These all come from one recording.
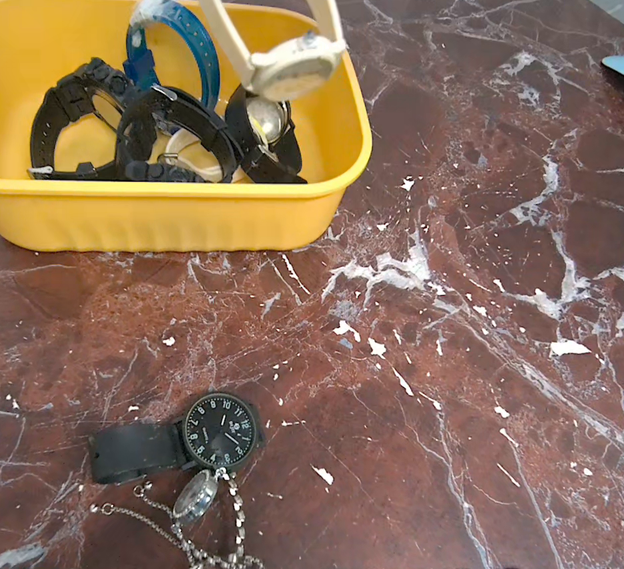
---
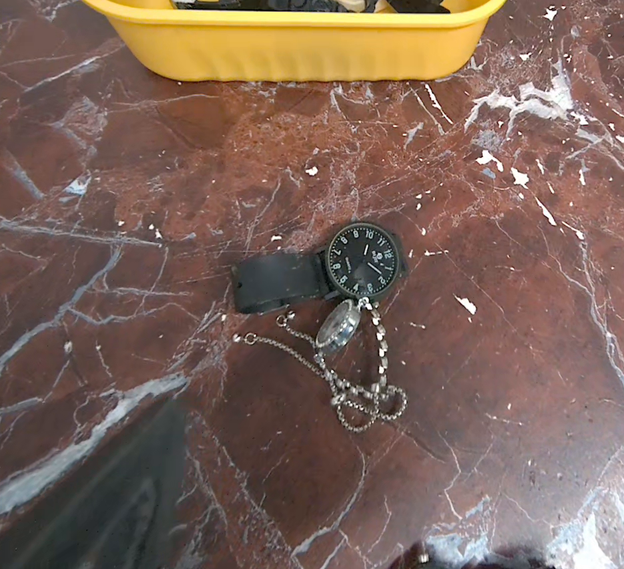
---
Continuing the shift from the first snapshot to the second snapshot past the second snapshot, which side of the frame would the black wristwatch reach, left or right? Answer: right
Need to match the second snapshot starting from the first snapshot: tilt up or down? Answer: down
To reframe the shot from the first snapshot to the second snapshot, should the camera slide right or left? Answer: left
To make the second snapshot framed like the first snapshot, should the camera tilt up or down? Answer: up
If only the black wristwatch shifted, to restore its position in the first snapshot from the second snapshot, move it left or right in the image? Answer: left
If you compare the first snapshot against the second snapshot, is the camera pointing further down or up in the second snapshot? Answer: down
